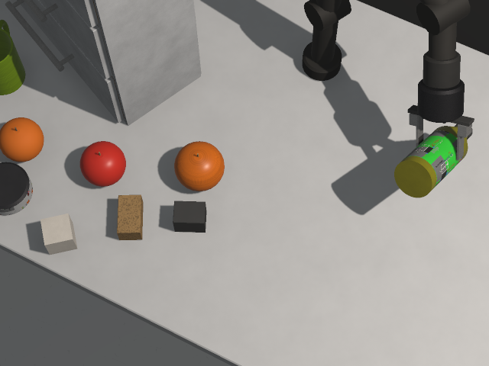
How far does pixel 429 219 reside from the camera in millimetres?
1695

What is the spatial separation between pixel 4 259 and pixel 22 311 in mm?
139

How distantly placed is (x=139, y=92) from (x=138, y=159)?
0.387 feet

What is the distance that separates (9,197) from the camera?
1683mm

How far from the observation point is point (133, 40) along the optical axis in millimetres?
1566

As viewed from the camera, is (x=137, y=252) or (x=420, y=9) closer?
(x=420, y=9)

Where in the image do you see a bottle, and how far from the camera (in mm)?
(429,162), 1521 mm

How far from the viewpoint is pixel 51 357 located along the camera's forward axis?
2345mm

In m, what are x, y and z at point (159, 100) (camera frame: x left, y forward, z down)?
(0.147, 1.775, -0.143)

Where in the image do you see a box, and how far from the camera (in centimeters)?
[130,217], 166.6 centimeters

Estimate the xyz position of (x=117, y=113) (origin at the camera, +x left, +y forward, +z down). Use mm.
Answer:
(215, 1736, -117)

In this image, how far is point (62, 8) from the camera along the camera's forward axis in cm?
157.9

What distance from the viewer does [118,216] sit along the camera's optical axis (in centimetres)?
166.7

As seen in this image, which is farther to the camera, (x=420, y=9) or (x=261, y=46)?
(x=261, y=46)

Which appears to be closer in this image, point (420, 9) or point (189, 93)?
point (420, 9)

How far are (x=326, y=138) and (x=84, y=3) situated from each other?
51.9cm

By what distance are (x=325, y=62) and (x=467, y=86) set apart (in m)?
0.256

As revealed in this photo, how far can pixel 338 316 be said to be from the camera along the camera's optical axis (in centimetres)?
163.2

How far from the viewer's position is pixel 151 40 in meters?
1.603
